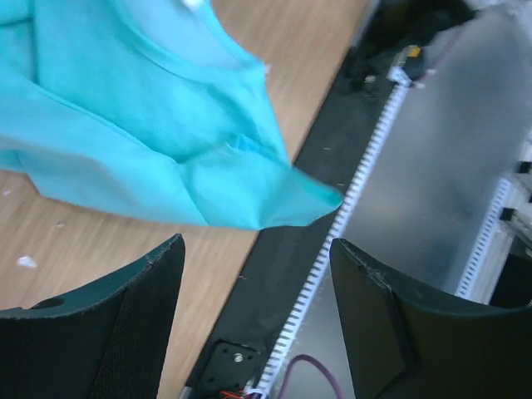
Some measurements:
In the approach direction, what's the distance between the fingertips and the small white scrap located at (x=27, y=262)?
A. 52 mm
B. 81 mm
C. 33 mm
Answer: B.
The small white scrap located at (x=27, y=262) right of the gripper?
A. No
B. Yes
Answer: A.
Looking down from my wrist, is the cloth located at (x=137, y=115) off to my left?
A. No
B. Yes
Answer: B.
